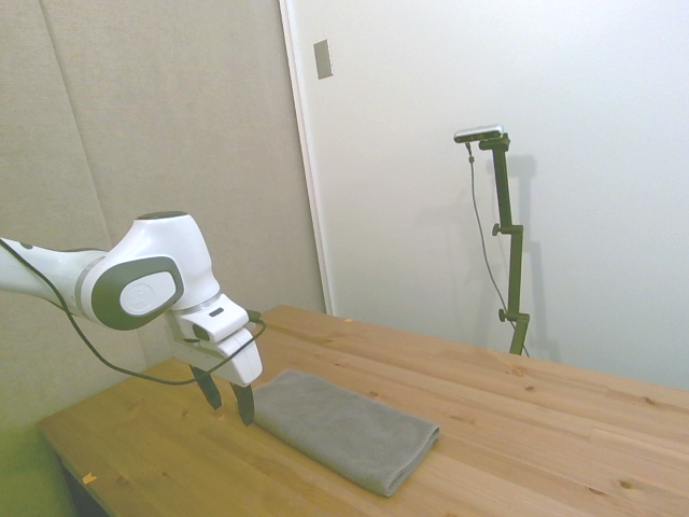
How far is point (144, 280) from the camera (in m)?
0.523
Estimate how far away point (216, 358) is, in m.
0.624
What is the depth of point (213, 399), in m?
0.725
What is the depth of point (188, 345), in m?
0.673
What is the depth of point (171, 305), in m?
0.557
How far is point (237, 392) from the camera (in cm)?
64.2
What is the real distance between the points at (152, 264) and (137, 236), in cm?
4.9
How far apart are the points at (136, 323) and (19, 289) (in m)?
0.151
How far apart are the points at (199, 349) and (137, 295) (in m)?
0.167
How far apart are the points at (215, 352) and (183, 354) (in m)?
0.104
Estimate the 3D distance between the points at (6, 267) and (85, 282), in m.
0.090
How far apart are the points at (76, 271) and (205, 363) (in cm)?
22.2
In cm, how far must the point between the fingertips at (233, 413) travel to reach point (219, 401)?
4.1
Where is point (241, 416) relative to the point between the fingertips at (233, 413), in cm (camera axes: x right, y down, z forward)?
2.5, -1.1, -4.3
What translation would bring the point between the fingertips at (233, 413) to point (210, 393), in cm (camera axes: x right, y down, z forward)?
-4.1, -2.9, 1.1
